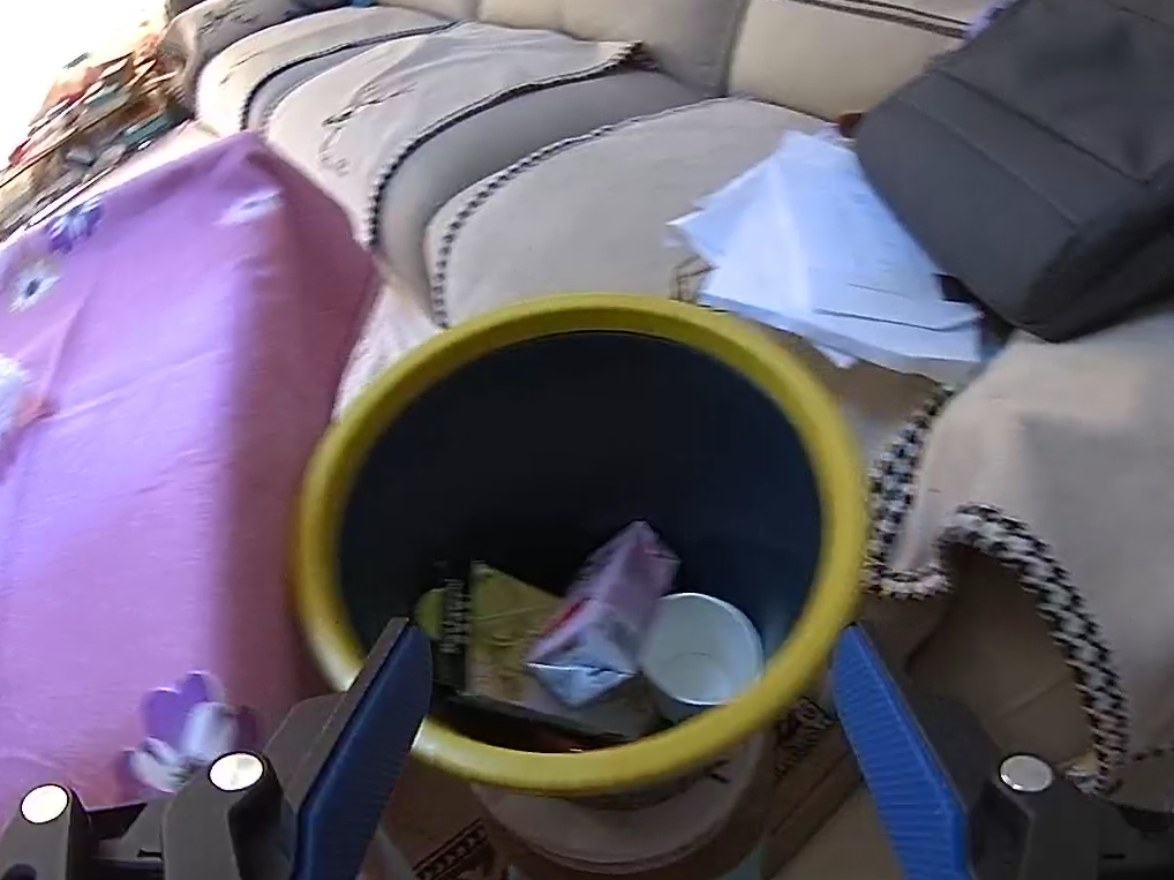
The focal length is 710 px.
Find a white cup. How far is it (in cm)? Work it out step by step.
Position in the image: (701, 652)
Edge pixels: (644, 675), (751, 623)
Size in the image = √((751 − 644)² + (675 − 623)²) = 119 px
Actual size ≈ 6.9 cm
Distance from the camera = focal length × actual size / size in the image = 710 × 6.9 / 119 = 41.2 cm
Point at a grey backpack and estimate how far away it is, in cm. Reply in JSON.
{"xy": [1111, 127], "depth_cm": 39.8}
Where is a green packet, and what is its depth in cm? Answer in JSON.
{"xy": [499, 623], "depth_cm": 36.9}
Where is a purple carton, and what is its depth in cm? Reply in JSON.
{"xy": [609, 611], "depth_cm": 37.5}
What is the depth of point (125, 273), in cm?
33.1
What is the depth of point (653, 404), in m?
0.36
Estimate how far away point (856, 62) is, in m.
0.84
